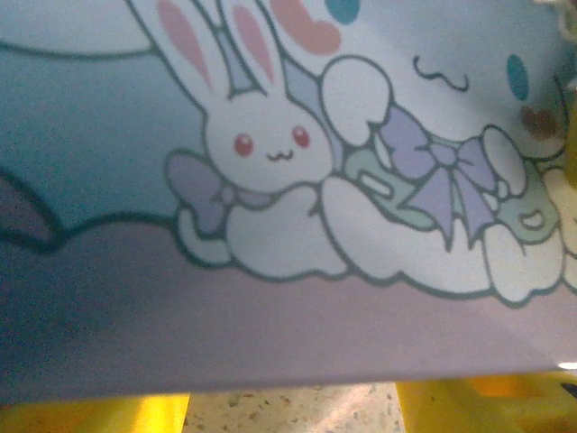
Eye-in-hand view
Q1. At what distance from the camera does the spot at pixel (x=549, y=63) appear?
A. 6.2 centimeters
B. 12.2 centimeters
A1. A.

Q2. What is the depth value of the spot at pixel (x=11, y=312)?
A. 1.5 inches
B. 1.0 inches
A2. B.

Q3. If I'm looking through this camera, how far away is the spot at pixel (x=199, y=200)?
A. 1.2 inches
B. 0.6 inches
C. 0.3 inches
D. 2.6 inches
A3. A.

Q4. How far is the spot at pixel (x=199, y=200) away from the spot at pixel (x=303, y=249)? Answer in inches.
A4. 0.4 inches.

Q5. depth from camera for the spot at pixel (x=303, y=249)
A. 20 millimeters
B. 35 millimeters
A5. B.

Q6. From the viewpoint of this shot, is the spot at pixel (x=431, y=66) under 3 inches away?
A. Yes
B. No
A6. A.

